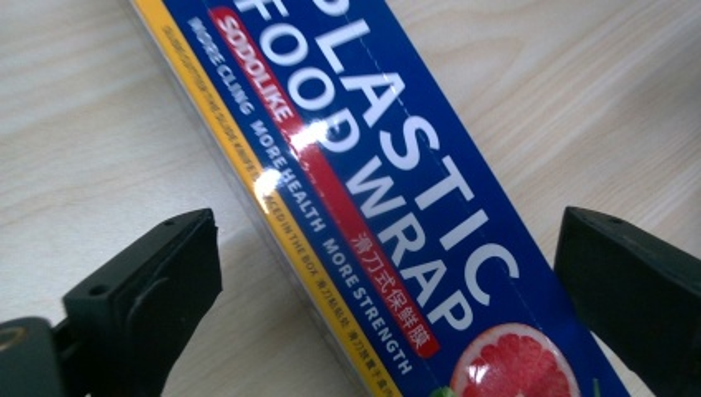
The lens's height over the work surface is 12.6 cm.
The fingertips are 1.7 cm off the work surface.
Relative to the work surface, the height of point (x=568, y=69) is 0.0 cm.
